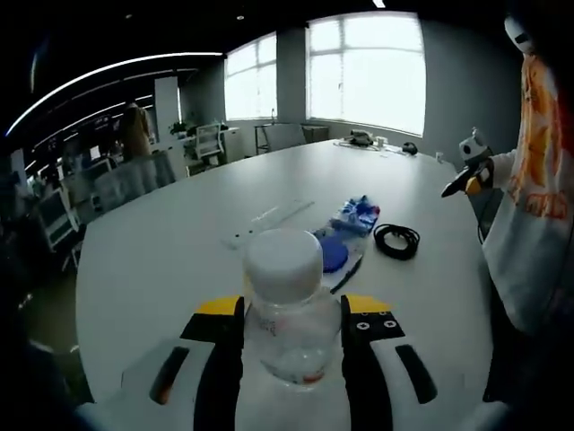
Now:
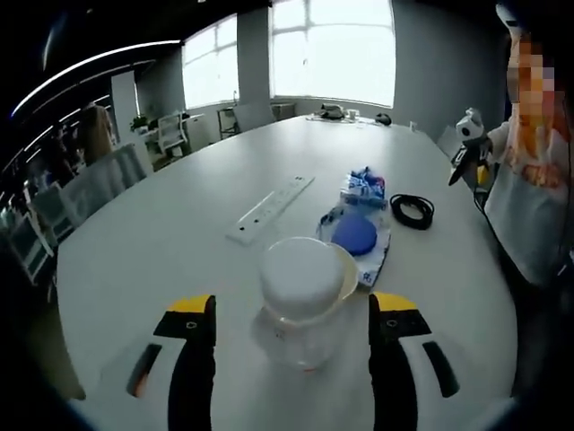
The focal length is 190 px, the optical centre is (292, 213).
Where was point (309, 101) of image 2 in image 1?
[342, 126]
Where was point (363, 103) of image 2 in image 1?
[394, 131]
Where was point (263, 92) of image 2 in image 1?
[299, 113]
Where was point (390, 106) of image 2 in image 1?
[420, 135]
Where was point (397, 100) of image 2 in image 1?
[427, 129]
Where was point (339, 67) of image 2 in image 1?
[372, 93]
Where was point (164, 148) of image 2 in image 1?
[201, 155]
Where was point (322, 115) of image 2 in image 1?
[350, 141]
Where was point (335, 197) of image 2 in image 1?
[325, 220]
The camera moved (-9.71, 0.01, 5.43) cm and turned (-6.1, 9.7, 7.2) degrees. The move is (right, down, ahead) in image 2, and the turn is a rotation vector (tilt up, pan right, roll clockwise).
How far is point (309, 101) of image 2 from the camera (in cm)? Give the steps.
In image 1: (342, 126)
Lens distortion: too large to triangulate
Estimated depth ≈ 223.8 cm
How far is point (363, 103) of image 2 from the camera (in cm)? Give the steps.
In image 1: (394, 131)
Lens distortion: too large to triangulate
Estimated depth ≈ 193.0 cm
